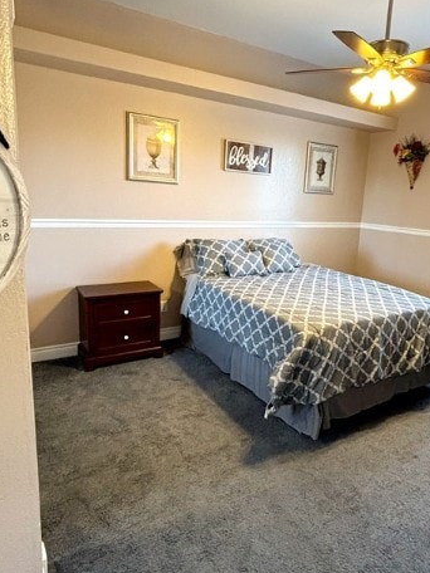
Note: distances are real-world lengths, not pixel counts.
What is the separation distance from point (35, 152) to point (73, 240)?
0.70m

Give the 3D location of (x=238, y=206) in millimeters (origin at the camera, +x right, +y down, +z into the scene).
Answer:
(259, -816, 3937)

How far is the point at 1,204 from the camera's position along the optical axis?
3.08 ft

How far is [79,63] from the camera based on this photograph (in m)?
2.82

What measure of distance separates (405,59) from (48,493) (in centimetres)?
288

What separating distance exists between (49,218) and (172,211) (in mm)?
1011

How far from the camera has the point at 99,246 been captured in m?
3.41

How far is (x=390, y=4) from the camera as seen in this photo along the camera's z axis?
2.15 metres

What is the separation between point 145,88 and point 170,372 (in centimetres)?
233

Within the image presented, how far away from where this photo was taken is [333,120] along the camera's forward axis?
405cm

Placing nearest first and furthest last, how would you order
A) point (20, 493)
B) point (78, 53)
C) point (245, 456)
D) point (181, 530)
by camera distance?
1. point (20, 493)
2. point (181, 530)
3. point (245, 456)
4. point (78, 53)

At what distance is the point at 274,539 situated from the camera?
166 cm

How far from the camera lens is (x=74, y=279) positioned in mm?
3370

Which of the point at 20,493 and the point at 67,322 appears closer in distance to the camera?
the point at 20,493

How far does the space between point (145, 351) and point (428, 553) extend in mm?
2353

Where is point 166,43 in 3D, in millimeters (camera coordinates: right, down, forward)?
(-367, -1954, 3145)

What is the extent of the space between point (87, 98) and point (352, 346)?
2.69 metres

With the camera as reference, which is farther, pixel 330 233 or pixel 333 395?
pixel 330 233

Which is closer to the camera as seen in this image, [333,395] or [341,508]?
[341,508]

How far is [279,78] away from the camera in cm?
368

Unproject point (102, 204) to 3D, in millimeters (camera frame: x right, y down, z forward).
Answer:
(-902, -691, 3348)

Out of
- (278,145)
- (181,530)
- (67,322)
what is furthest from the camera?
(278,145)

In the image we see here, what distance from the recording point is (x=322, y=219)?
14.9ft
